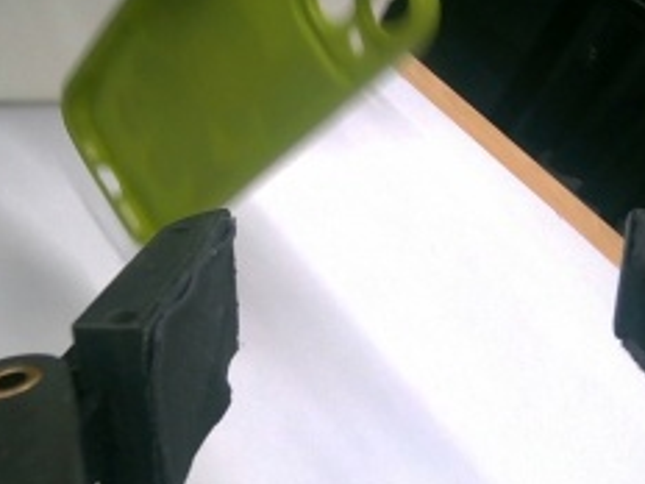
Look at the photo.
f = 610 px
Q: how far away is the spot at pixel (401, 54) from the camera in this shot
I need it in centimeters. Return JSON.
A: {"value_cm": 16.6}
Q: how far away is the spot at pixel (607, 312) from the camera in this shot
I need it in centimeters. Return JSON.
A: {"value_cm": 39.9}
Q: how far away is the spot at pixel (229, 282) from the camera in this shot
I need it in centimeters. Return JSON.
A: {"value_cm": 9.2}
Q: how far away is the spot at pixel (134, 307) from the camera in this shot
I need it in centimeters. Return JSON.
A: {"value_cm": 7.1}
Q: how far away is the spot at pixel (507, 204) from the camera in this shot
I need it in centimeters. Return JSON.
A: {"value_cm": 45.7}
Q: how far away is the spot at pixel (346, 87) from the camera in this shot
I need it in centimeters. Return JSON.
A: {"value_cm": 17.6}
